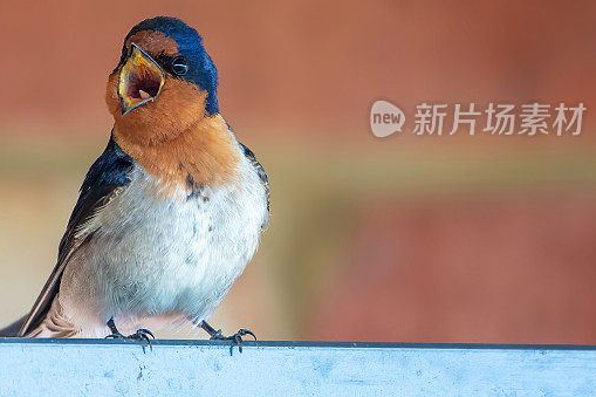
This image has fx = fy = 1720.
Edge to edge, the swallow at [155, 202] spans 5.2 cm.
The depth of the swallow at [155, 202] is 48.3 cm.
